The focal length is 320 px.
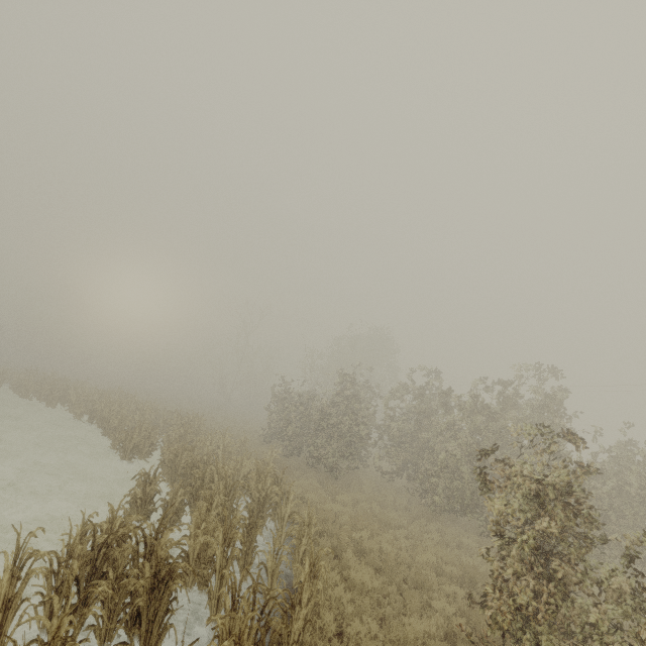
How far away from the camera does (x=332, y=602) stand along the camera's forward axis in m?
6.29

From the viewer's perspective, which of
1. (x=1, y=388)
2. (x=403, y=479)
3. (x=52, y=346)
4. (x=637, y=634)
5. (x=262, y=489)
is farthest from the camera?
(x=52, y=346)

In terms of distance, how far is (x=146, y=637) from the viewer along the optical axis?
15.5ft

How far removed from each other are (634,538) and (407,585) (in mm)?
5206

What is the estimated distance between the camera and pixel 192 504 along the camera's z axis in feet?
34.3

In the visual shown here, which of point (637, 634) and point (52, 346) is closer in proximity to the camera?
point (637, 634)

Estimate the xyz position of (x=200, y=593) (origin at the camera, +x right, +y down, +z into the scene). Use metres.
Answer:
(-2.56, 5.64, 6.74)

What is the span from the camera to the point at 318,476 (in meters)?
16.6

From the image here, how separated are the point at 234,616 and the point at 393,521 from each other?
8743 mm

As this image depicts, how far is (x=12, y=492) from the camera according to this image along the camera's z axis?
10.5 meters

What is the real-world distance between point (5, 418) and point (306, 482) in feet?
61.5

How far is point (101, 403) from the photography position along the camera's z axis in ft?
63.3

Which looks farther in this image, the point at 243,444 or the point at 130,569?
the point at 243,444

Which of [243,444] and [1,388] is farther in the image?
[1,388]

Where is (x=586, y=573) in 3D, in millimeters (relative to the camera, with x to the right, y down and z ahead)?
(4552, 4326, 5570)

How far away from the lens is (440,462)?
1390 cm

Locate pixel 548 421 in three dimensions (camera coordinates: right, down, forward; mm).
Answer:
(9260, 4039, 13258)

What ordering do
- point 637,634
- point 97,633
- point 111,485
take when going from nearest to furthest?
point 637,634
point 97,633
point 111,485

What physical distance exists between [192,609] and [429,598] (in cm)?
548
